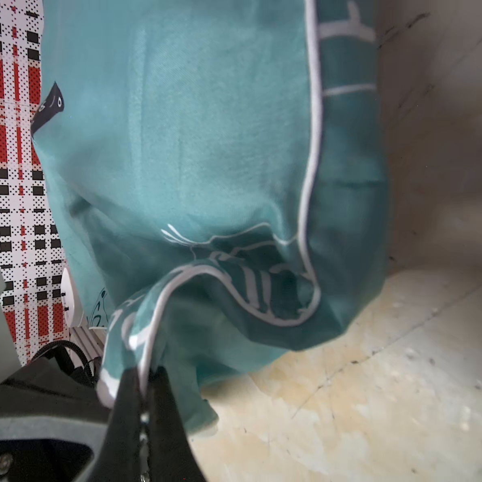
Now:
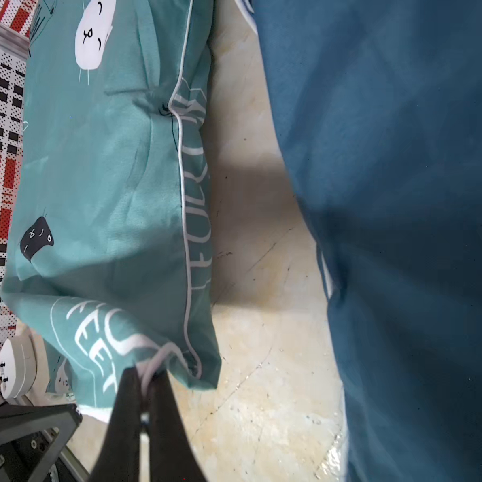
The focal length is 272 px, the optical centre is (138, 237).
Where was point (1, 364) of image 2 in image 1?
[63, 294]
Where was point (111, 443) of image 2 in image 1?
on the gripper
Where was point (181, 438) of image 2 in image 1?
on the gripper
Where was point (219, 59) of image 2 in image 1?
out of view
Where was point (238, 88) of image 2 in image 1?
out of view
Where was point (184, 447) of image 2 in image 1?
on the gripper
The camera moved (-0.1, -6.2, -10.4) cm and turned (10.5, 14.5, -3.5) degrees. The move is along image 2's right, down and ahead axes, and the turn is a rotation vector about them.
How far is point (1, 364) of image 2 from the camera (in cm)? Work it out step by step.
In image 1: (63, 294)
Lens distortion: small, but non-square pixels can throw off triangulation
Depth ≈ 53.5 cm
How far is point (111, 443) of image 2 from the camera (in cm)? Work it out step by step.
In image 1: it moves with the camera, so can't triangulate
Depth ≈ 6.4 cm
